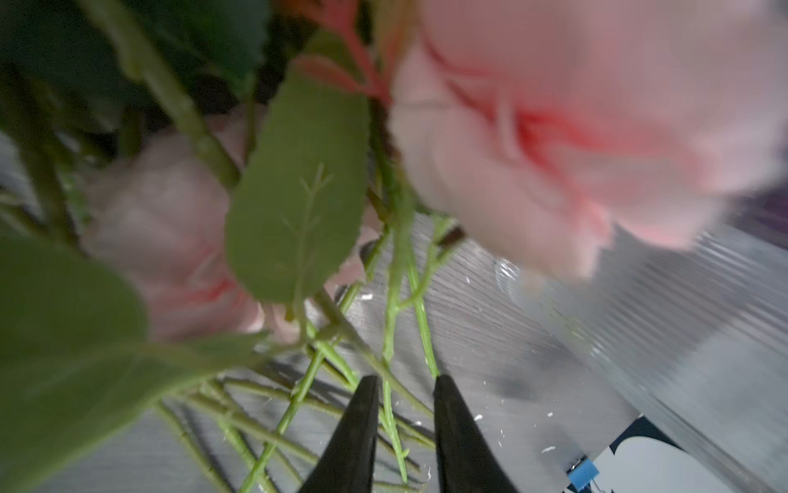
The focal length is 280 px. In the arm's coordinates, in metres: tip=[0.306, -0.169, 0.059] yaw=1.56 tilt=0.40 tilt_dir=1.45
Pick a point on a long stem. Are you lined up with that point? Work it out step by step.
Long stem: at (165, 411)
Where the gripper would land: (359, 294)
Gap right in the picture ≈ -0.089 m
Gap up in the picture ≈ -0.029 m
Picture right, in the arm's axes = (cos(yaw), sin(yaw)) = (cos(1.56), sin(1.56)) = (0.011, 1.000)
Picture up, in the arm's axes = (-sin(yaw), cos(yaw)) = (-1.000, 0.011)
Move = gap right · picture right + gap up · picture up = -0.089 · (0.011, 1.000) + (-0.029) · (-1.000, 0.011) = (0.028, -0.089) m
Goal = tip + move = (0.306, -0.169) + (0.028, -0.089) = (0.334, -0.258) m
Distance to move = √(0.028² + (-0.089)²) = 0.093 m
Lined up (within 0.02 m)? 0.093 ≥ 0.02, so no
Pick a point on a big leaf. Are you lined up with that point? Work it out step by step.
Big leaf: at (288, 269)
Where the gripper would land: (359, 294)
Gap right in the picture ≈ -0.027 m
Gap up in the picture ≈ 0.053 m
Picture right, in the arm's axes = (cos(yaw), sin(yaw)) = (cos(1.56), sin(1.56)) = (0.011, 1.000)
Picture up, in the arm's axes = (-sin(yaw), cos(yaw)) = (-1.000, 0.011)
Move = gap right · picture right + gap up · picture up = -0.027 · (0.011, 1.000) + 0.053 · (-1.000, 0.011) = (-0.053, -0.026) m
Goal = tip + move = (0.306, -0.169) + (-0.053, -0.026) = (0.253, -0.195) m
Distance to move = √((-0.053)² + (-0.026)²) = 0.059 m
Lined up (within 0.02 m)? 0.059 ≥ 0.02, so no
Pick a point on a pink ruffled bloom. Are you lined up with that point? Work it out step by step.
Pink ruffled bloom: at (160, 202)
Where the gripper would land: (359, 294)
Gap right in the picture ≈ -0.046 m
Gap up in the picture ≈ 0.070 m
Picture right, in the arm's axes = (cos(yaw), sin(yaw)) = (cos(1.56), sin(1.56)) = (0.011, 1.000)
Picture up, in the arm's axes = (-sin(yaw), cos(yaw)) = (-1.000, 0.011)
Move = gap right · picture right + gap up · picture up = -0.046 · (0.011, 1.000) + 0.070 · (-1.000, 0.011) = (-0.071, -0.045) m
Goal = tip + move = (0.306, -0.169) + (-0.071, -0.045) = (0.235, -0.214) m
Distance to move = √((-0.071)² + (-0.045)²) = 0.084 m
Lined up (within 0.02 m)? 0.084 ≥ 0.02, so no
